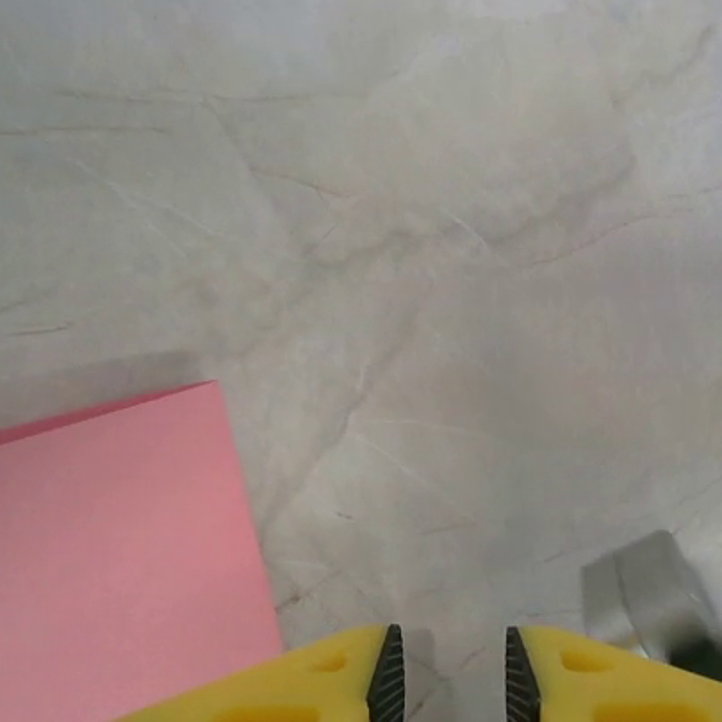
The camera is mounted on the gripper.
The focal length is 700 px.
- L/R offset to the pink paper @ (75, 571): 74 millimeters left
